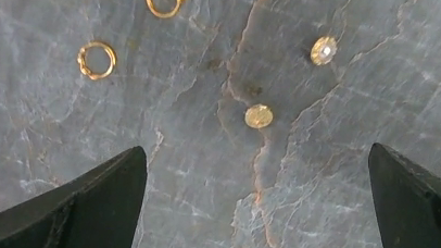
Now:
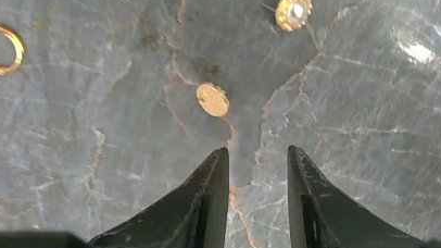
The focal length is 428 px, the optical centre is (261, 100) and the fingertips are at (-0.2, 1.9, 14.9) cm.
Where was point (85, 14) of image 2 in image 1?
[168, 40]
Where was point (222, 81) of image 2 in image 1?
[263, 100]
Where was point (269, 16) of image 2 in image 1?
[305, 54]
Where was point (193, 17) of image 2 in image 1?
[248, 50]
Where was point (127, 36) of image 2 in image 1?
[196, 59]
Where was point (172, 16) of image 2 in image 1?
[233, 48]
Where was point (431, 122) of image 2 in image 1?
[418, 145]
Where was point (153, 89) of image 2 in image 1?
[209, 102]
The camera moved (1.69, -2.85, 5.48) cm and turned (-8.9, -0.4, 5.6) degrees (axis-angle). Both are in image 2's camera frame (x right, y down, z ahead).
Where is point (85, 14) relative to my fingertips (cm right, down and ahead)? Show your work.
Match in image 1: (168, 40)
Lens distortion: small
With the camera's turn undone = (168, 40) rotated by (8.9, 0.4, -5.6) degrees = (159, -20)
Shift in x = 159 − 85 = 74 px
Pixels from centre = 159 − 261 = -102 px
Depth = (focal length × move right − pixels from centre × move ahead) / shift = (428 × 1.69 − (-102) × 5.48) / 74 = (723.32 − (-558.96)) / 74 = 1282.28 / 74 = 17.3 cm
Right of the camera = (x − centre x) × depth / focal length = (85 − 261) × 17.3 / 428 = -7.1 cm
Down from the camera = (y − centre y) × depth / focal length = (14 − 100) × 17.3 / 428 = -3.5 cm
Offset = (right, down, depth) − fingertips = (-7.1, -3.5, 17.3) − (-0.2, 1.9, 14.9) = (-6.9, -5.4, 2.4) cm
Would closing now pinch that exact spot? no
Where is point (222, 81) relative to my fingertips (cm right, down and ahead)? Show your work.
Match in image 1: (263, 100)
Lens distortion: small
With the camera's turn undone = (263, 100) rotated by (8.9, 0.4, -5.6) degrees = (263, 33)
Shift in y = 33 − 81 = -48 px
Pixels from centre = 33 − 100 = -67 px
Depth = (focal length × move down − pixels from centre × move ahead) / shift = (428 × (-2.85) − (-67) × 5.48) / (-48) = (-1219.8 − (-367.16)) / (-48) = -852.64 / (-48) = 17.8 cm
Right of the camera = (x − centre x) × depth / focal length = (222 − 261) × 17.8 / 428 = -1.6 cm
Down from the camera = (y − centre y) × depth / focal length = (81 − 100) × 17.8 / 428 = -0.8 cm
Offset = (right, down, depth) − fingertips = (-1.6, -0.8, 17.8) − (-0.2, 1.9, 14.9) = (-1.4, -2.7, 2.9) cm
Would closing now pinch that exact spot? no
